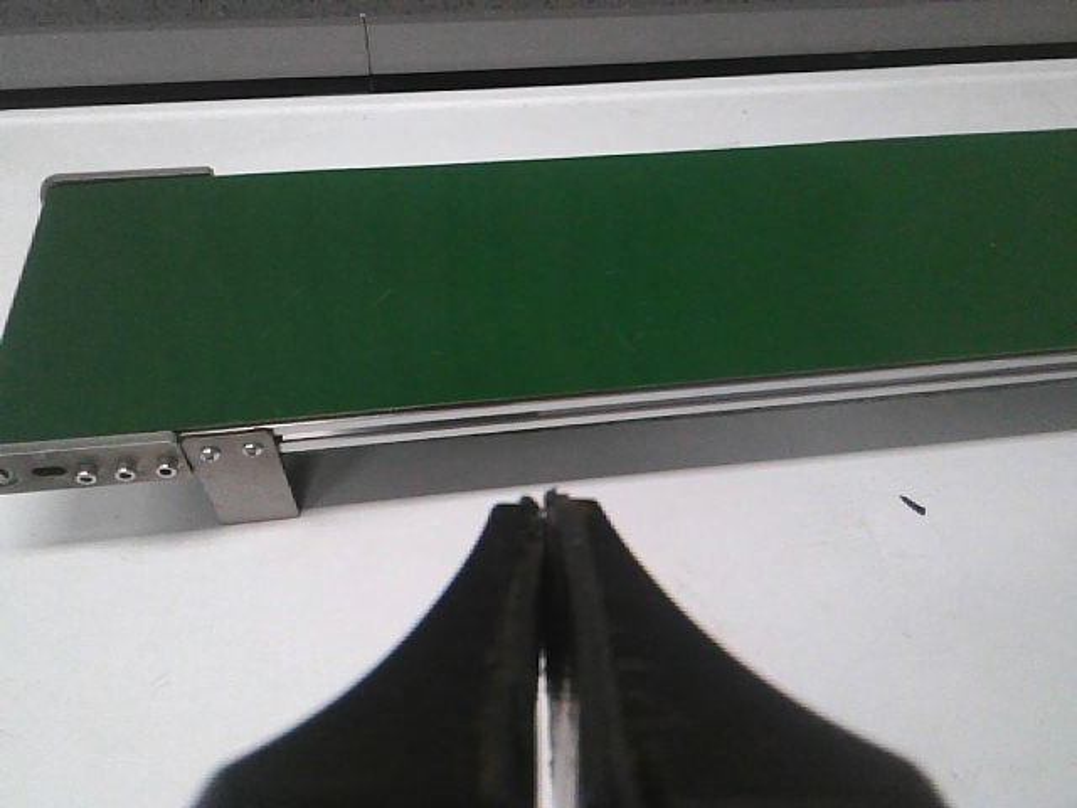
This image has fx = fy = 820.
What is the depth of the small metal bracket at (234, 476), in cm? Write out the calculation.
Real span ≈ 3.5 cm
Opposite edges: (204, 487), (280, 461)
Span in pixels = √((280 − 204)² + (487 − 461)²) = 80 px
Depth = focal length × real span ÷ span in pixels = 820 × 3.5 ÷ 80 = 35.9 cm
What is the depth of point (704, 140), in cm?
56.5
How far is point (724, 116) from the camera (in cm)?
58.2
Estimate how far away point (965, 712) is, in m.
0.341
